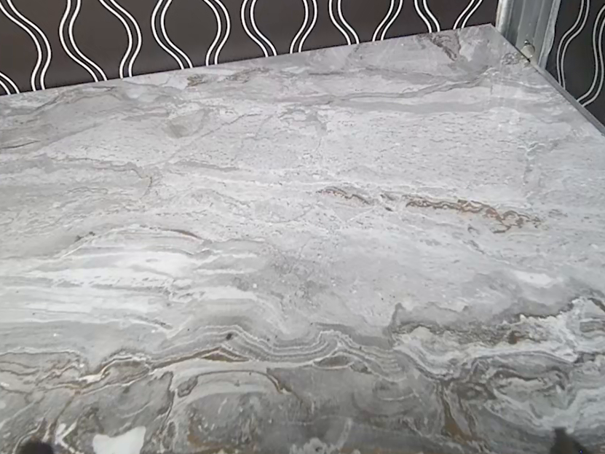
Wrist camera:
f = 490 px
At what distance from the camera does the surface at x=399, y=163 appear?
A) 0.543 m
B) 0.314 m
B
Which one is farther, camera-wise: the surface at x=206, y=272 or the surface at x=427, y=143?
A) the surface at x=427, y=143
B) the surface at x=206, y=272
A
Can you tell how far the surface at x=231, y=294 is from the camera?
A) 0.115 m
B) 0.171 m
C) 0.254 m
C
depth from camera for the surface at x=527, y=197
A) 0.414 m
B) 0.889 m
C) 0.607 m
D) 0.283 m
D
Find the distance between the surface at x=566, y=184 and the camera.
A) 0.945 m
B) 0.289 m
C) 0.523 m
B
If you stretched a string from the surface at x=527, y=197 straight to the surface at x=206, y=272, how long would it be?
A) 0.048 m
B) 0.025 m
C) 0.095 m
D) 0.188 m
D
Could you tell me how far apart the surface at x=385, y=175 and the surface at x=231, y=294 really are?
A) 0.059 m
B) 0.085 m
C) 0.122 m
C
